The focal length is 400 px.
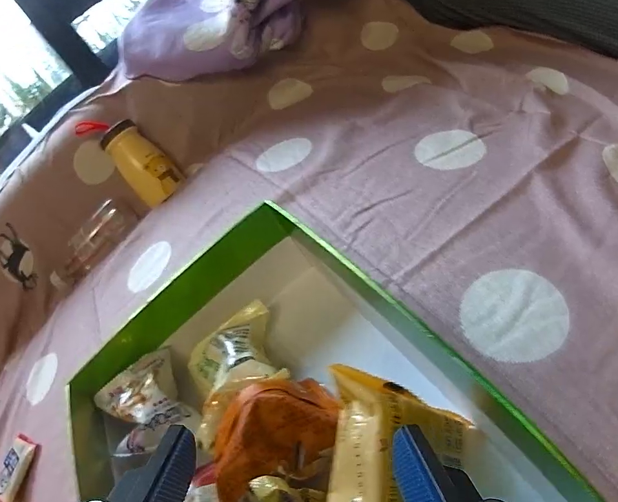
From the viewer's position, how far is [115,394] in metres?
0.253

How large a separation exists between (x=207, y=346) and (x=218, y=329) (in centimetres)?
1.4

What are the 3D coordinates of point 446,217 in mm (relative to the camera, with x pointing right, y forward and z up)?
(106, 296, 28)

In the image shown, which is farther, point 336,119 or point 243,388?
point 336,119

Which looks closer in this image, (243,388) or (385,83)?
(243,388)

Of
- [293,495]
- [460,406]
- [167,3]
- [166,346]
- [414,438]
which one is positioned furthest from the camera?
[167,3]

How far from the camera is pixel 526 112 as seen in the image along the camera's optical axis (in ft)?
1.167

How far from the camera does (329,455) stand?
0.552 ft

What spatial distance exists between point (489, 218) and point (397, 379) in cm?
14.6

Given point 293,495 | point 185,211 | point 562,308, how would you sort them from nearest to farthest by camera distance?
point 293,495 → point 562,308 → point 185,211

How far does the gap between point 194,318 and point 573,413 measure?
255 mm

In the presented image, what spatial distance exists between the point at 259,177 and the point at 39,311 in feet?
1.430

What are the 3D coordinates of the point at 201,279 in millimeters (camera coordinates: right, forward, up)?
(-75, 273, -19)

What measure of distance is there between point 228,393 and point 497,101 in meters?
0.397

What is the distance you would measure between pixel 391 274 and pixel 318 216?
10.4 cm

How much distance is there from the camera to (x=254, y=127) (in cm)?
56.8

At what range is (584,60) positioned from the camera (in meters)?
0.391

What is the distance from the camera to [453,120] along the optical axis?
38.9cm

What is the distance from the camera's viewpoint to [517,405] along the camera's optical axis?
0.589ft

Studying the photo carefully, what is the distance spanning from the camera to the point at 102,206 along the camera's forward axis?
552 mm

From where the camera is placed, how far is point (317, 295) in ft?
0.954

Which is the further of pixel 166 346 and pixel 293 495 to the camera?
pixel 166 346

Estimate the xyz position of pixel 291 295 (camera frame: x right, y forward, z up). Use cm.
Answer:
(-1.3, 30.2, -3.4)
